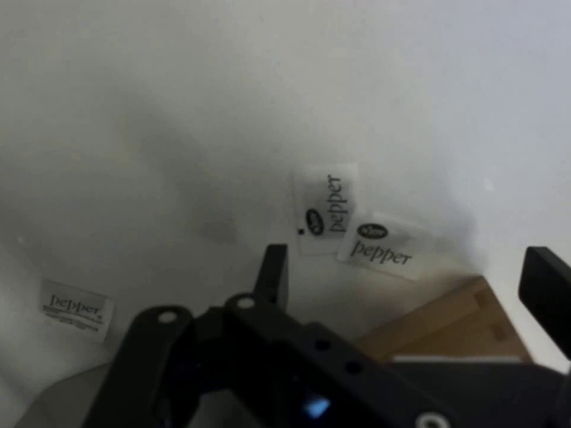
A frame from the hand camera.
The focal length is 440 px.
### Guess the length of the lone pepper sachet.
3 centimetres

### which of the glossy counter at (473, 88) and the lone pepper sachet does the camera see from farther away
the lone pepper sachet

